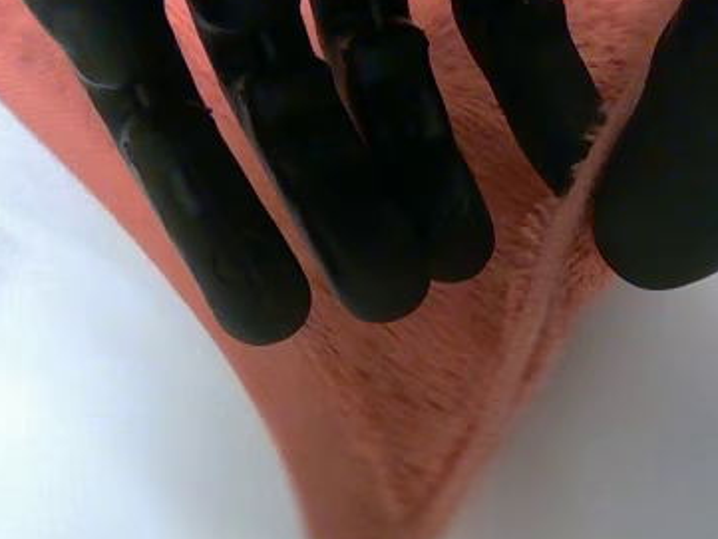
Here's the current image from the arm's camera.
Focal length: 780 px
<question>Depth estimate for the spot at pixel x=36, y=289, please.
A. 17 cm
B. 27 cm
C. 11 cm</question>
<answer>B</answer>
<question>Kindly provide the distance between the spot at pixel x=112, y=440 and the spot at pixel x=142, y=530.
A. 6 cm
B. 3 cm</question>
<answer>B</answer>
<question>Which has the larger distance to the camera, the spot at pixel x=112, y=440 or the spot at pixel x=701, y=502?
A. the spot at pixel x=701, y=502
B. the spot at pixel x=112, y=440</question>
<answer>B</answer>
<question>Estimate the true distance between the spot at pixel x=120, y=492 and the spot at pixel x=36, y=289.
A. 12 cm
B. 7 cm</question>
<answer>B</answer>
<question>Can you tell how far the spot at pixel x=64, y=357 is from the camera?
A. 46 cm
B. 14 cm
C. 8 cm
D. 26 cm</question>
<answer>D</answer>
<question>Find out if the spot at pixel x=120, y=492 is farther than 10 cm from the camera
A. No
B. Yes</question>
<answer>B</answer>
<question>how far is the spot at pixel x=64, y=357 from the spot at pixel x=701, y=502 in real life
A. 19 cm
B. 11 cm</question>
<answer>A</answer>
